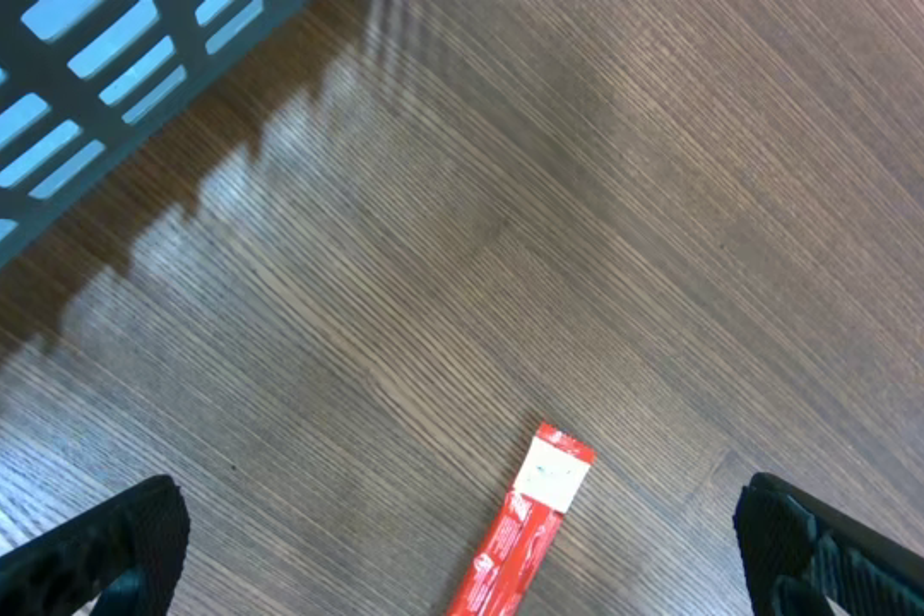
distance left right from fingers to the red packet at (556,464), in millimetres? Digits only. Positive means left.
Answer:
-43
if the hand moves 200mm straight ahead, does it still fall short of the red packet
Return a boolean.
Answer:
false
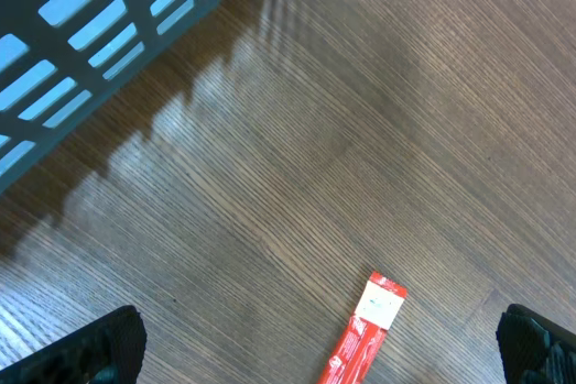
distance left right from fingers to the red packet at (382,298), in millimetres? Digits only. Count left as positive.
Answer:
-43
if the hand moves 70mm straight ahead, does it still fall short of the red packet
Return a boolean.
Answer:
true
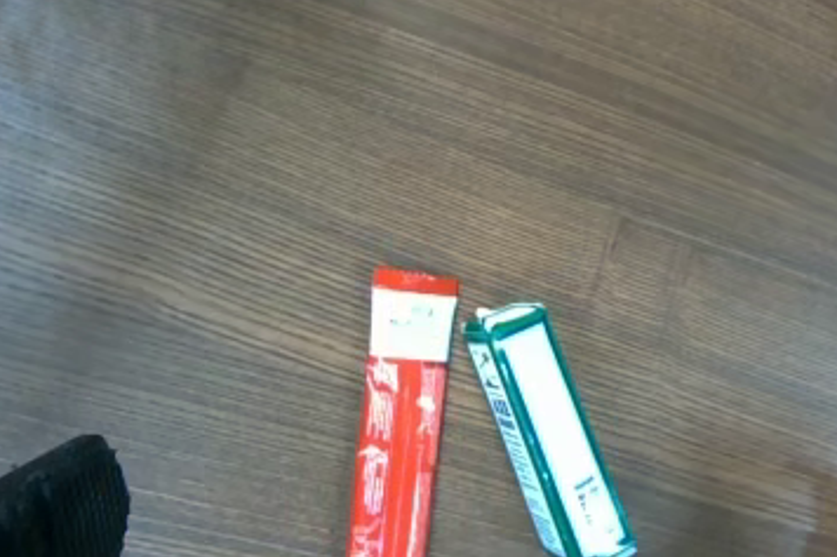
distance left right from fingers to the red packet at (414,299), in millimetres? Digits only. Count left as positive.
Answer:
34
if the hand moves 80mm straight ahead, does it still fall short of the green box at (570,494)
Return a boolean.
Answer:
true
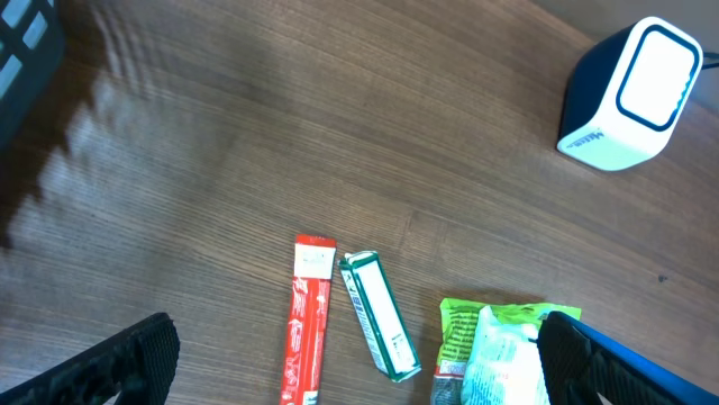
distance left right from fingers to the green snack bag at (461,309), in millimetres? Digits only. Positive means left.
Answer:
-86
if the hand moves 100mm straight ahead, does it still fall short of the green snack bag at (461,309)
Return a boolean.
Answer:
true
